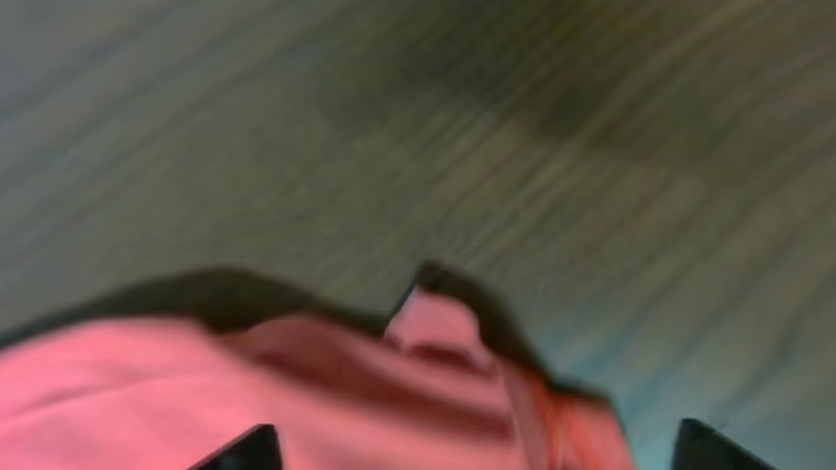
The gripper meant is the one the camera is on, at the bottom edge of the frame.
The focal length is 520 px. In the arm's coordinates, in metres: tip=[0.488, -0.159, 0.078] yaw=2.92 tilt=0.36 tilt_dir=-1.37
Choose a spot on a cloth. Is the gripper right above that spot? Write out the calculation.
Cloth: at (454, 466)
Going straight down, the gripper lands at: (513, 347)
Offset right in the picture ≈ -0.019 m
Offset up in the picture ≈ -0.041 m
Picture right, in the arm's axes = (cos(yaw), sin(yaw)) = (cos(2.92), sin(2.92)) = (-0.976, 0.220)
Picture up, in the arm's axes = (-sin(yaw), cos(yaw)) = (-0.220, -0.976)
Move = offset right · picture right + offset up · picture up = -0.019 · (-0.976, 0.220) + (-0.041) · (-0.220, -0.976) = (0.028, 0.036) m
Goal = tip + move = (0.488, -0.159) + (0.028, 0.036) = (0.516, -0.123) m
Distance to move = √(0.028² + 0.036²) = 0.046 m
Lined up (within 0.02 m)? 0.046 ≥ 0.02, so no
